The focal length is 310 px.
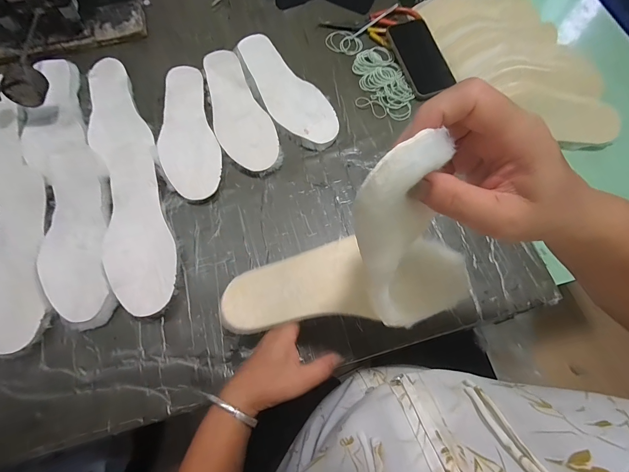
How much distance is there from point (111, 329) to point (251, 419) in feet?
0.79

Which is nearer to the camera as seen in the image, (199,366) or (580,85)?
(199,366)

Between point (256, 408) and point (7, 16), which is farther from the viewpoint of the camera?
point (7, 16)

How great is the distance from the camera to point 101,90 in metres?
0.54

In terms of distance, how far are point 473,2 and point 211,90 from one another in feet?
1.86

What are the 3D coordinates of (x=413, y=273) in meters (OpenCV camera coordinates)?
(0.098, 0.037, 0.308)

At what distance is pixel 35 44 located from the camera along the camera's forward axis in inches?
23.19

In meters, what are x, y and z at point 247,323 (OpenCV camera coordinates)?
(-0.071, 0.094, 0.332)

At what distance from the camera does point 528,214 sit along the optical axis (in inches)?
6.87

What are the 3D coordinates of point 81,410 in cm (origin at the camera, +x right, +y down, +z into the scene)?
(-27.8, 20.9, 37.2)

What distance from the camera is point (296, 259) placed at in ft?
1.12

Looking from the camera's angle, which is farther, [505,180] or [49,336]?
[49,336]

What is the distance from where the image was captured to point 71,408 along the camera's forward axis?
0.37m

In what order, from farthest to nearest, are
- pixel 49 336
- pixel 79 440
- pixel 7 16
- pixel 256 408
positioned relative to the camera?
pixel 7 16 > pixel 49 336 > pixel 79 440 > pixel 256 408

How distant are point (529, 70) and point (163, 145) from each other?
0.62 m

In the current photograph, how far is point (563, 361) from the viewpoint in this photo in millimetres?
1098

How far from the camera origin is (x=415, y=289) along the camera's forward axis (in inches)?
12.01

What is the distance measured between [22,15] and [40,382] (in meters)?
0.64

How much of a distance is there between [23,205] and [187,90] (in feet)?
1.01

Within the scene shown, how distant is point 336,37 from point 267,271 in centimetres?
50.3

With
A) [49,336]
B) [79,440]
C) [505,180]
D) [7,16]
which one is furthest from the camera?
[7,16]

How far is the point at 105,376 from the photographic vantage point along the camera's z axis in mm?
394

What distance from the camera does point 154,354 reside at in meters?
0.40
